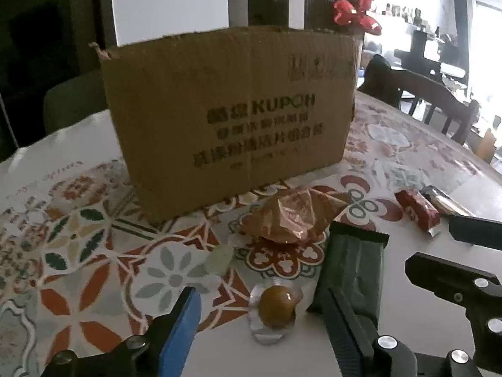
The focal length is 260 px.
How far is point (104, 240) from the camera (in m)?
0.21
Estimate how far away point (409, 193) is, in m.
0.23
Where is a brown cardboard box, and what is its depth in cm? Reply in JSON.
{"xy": [217, 115], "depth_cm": 18.3}
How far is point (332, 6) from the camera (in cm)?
187.6
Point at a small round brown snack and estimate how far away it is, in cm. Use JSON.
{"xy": [276, 301], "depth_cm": 15.7}
